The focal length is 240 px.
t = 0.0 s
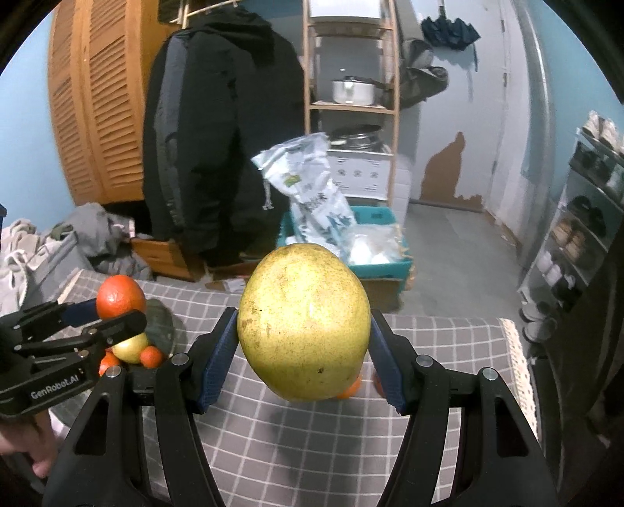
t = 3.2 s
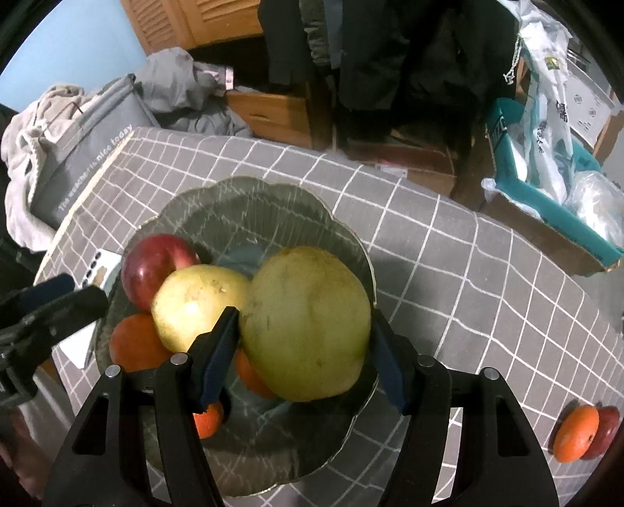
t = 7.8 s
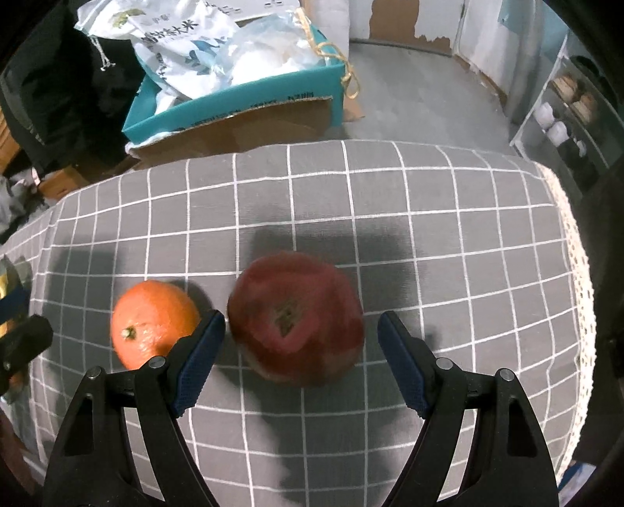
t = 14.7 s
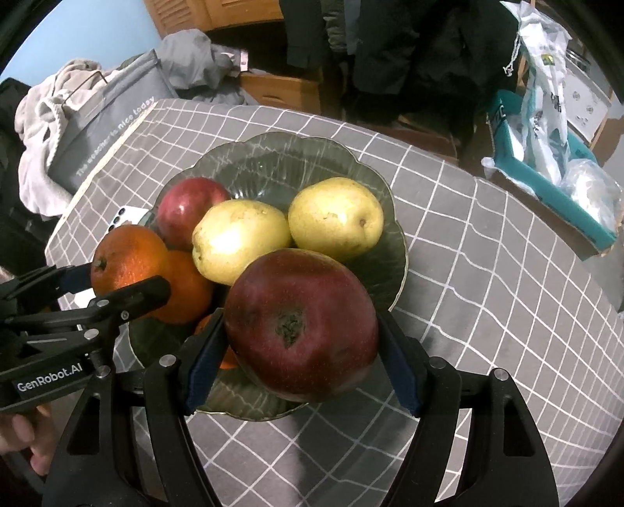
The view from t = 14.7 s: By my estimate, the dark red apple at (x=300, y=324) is 3 in from the camera.
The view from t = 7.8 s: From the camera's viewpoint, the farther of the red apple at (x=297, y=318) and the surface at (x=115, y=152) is the surface at (x=115, y=152).
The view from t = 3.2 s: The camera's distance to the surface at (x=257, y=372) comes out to 4 in.
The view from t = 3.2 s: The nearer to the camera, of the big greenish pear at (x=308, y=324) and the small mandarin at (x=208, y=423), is the big greenish pear.
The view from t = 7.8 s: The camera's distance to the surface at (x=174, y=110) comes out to 10 in.
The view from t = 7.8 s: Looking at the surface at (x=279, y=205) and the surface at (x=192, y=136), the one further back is the surface at (x=192, y=136).
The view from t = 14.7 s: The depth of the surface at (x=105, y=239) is 5 in.
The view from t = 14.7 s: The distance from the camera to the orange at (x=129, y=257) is 5 in.
